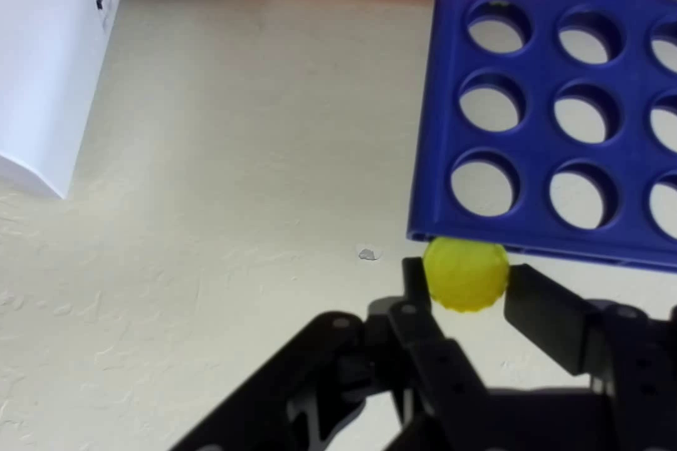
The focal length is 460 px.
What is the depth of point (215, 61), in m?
0.396
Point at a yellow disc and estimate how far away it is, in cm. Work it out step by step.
Position in the image: (467, 265)
Edges: (459, 310), (469, 241)
Size in pixels = √((469 - 459)² + (310 - 241)²) = 70 px
True size ≈ 2.4 cm
Distance from the camera = focal length · true size / size in pixels = 460 · 2.4 / 70 = 15.8 cm
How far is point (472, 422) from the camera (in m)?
0.075
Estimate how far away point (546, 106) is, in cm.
16.9
